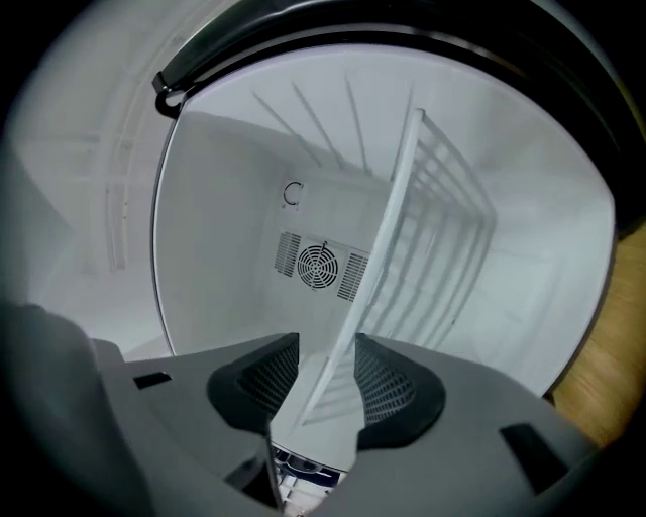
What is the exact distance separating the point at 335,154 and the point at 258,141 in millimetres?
108

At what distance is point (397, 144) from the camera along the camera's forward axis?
0.118 meters

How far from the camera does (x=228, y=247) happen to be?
226mm

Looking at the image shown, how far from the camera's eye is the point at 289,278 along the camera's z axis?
304 millimetres

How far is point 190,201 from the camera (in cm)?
14.7

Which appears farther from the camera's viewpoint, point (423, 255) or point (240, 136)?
point (423, 255)

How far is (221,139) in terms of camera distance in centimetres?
14.3

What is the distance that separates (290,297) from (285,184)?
0.752ft

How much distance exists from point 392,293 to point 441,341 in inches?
5.01

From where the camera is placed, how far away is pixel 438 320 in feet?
0.734

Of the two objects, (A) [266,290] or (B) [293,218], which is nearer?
(B) [293,218]

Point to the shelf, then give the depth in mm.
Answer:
(425, 231), 215 mm

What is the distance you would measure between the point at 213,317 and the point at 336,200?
0.302 metres

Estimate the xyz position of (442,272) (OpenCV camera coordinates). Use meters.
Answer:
(0.195, 0.021, 0.215)

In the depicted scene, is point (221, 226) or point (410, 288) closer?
point (221, 226)

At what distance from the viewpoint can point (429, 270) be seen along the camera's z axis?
0.729 ft

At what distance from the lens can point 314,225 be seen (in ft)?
0.886

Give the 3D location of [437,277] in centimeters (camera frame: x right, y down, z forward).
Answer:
(18.8, 2.9, 21.9)
